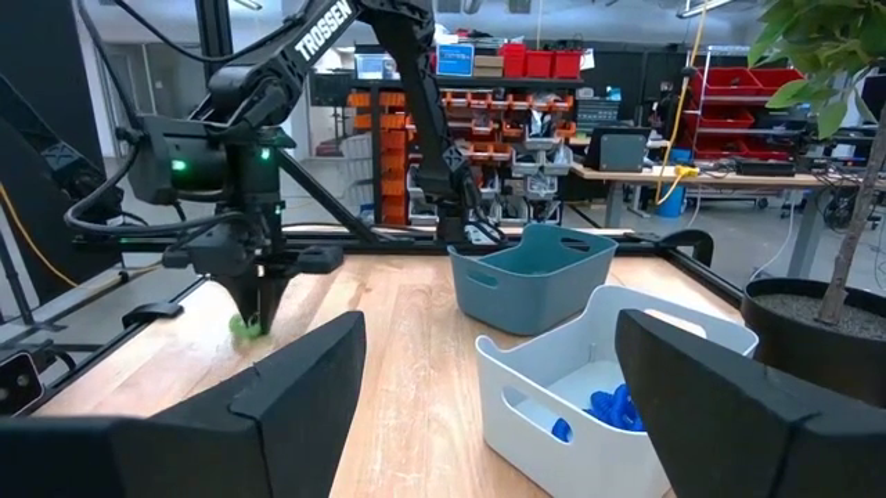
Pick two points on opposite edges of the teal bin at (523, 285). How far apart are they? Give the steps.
True size ≈ 19.3 cm
Edge pixels: (457, 300), (611, 259)
Apparent size = √((611 − 457)² + (300 − 259)²) = 159 px
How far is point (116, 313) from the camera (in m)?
2.362
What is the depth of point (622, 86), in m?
4.262
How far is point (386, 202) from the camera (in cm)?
276.8
